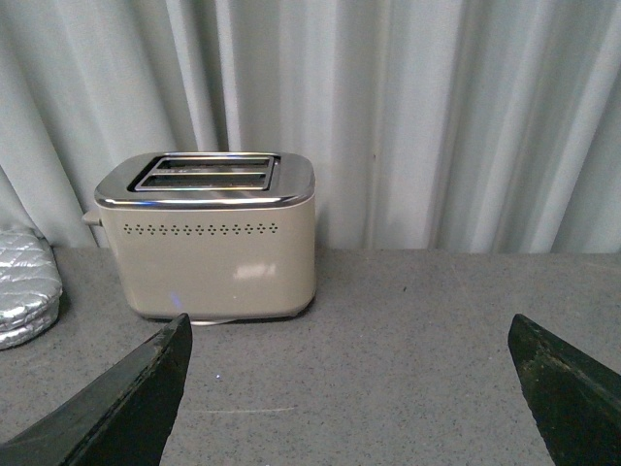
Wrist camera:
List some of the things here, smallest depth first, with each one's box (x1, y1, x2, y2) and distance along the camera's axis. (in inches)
1. beige toaster: [84, 152, 315, 323]; 16.6 in
2. silver quilted bag: [0, 229, 62, 350]; 20.1 in
3. white curtain: [0, 0, 621, 252]; 23.3 in

